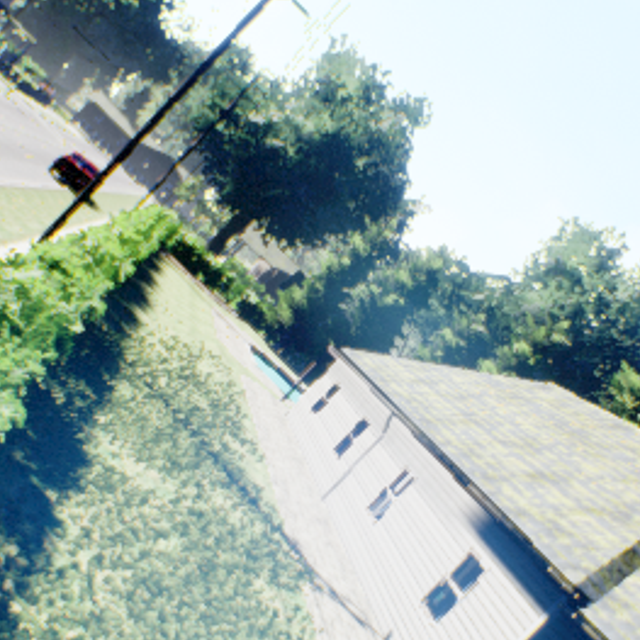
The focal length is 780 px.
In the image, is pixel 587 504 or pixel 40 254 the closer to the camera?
pixel 40 254

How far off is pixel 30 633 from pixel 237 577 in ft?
16.7

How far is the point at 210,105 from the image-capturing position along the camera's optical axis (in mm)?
73678

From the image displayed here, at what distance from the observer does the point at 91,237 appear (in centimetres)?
1731

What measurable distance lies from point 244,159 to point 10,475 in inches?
2589

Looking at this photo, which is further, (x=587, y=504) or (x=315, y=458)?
(x=315, y=458)

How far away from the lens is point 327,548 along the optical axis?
57.9 ft

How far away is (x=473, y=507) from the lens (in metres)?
15.9

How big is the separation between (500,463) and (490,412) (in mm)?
5103

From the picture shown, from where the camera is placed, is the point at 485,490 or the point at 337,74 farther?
the point at 337,74

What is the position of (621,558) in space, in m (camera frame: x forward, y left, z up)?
(12.82, -5.30, -4.19)

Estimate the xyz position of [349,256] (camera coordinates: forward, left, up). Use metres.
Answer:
(55.78, -2.31, 4.20)

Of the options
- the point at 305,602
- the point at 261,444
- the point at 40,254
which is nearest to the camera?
the point at 40,254

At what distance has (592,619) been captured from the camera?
11.1 metres

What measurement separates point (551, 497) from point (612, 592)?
3.54 metres

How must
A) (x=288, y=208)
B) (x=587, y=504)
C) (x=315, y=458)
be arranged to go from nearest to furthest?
1. (x=587, y=504)
2. (x=315, y=458)
3. (x=288, y=208)

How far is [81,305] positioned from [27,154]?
1233 inches

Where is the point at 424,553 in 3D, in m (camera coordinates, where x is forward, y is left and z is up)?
(16.03, -2.27, -5.02)

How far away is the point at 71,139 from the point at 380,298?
3986 centimetres

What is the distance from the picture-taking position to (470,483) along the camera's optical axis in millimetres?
16233

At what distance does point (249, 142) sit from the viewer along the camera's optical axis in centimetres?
6822

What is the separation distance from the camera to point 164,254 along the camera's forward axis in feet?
166

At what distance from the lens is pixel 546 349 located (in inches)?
2334
